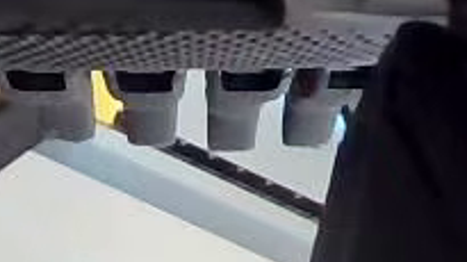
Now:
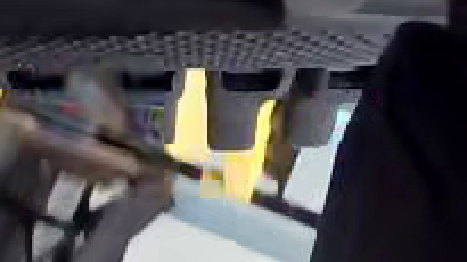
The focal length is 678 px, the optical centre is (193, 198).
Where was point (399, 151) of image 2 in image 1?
on the gripper
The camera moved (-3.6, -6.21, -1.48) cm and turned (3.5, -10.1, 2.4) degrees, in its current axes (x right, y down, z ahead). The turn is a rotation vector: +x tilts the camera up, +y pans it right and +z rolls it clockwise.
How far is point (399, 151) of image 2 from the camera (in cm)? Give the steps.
In image 1: it moves with the camera, so can't triangulate
Depth by eye ≈ 5.3 cm
